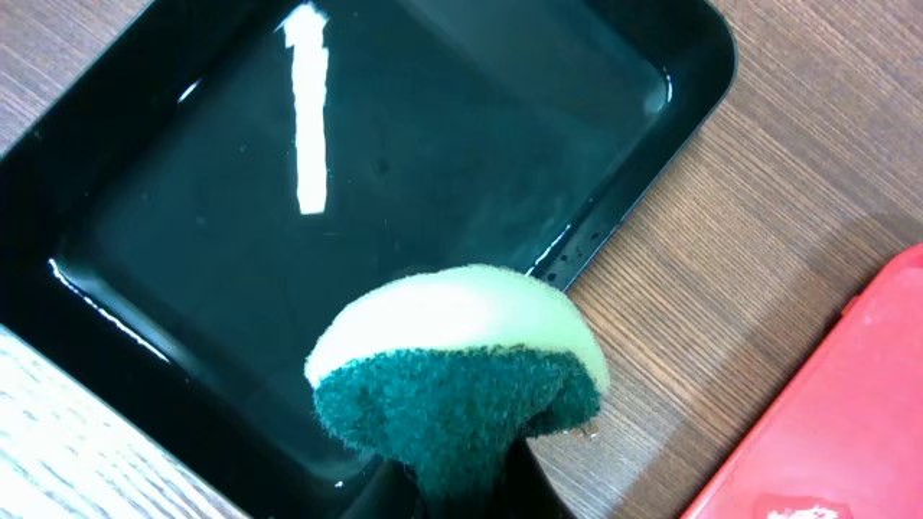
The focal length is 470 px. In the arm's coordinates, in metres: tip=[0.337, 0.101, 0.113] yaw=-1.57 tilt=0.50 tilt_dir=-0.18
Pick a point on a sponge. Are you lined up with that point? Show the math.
Sponge: pixel (456, 365)
Spot straight below the gripper: (434, 342)
Error right in the picture: about -0.003 m
Error up in the picture: about 0.019 m (measured in the arm's xy plane; from this camera angle, the point appears below the landing spot)
Picture right, in the arm's axes = (cos(yaw), sin(yaw)) = (cos(-1.57), sin(-1.57)) = (0.001, -1.000)
Picture up, in the arm's axes = (-sin(yaw), cos(yaw)) = (1.000, 0.001)
Move = error right * picture right + error up * picture up = -0.003 * (0.001, -1.000) + 0.019 * (1.000, 0.001) = (0.019, 0.003) m
Target = tip + move = (0.337, 0.101) + (0.019, 0.003) = (0.356, 0.104) m
Length of the move = sqrt(0.019^2 + 0.003^2) = 0.019 m
Lined up (within 0.02 m)? 0.019 < 0.02, so yes
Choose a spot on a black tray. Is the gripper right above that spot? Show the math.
Black tray: pixel (514, 108)
Spot straight below the gripper: (434, 342)
Error right in the picture: about 0.036 m
Error up in the picture: about 0.110 m
Picture right, in the arm's axes = (cos(yaw), sin(yaw)) = (cos(-1.57), sin(-1.57)) = (0.001, -1.000)
Picture up, in the arm's axes = (-sin(yaw), cos(yaw)) = (1.000, 0.001)
Move = error right * picture right + error up * picture up = 0.036 * (0.001, -1.000) + 0.110 * (1.000, 0.001) = (0.110, -0.036) m
Target = tip + move = (0.337, 0.101) + (0.110, -0.036) = (0.447, 0.065) m
Length of the move = sqrt(0.110^2 + (-0.036)^2) = 0.116 m
Lined up (within 0.02 m)? 0.116 >= 0.02, so no
